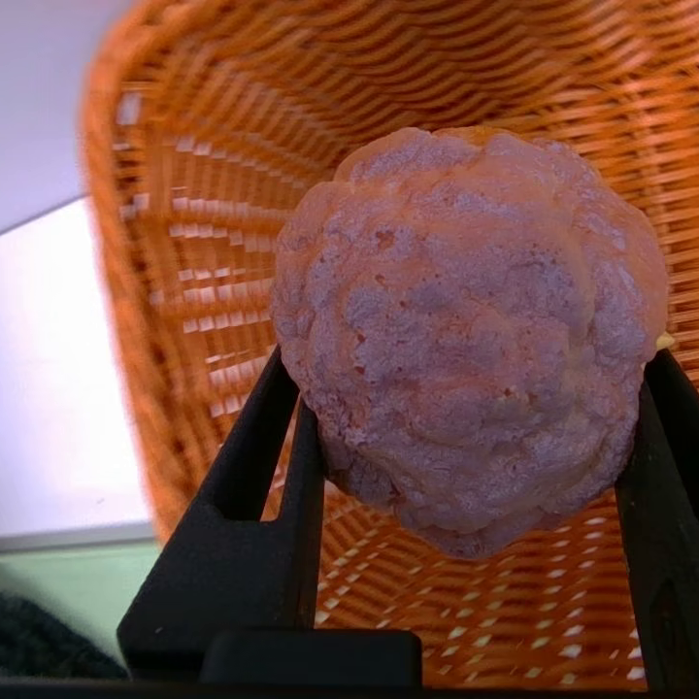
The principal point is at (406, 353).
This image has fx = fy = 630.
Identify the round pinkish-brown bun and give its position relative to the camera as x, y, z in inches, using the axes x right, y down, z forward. (0.4, -0.4, 3.5)
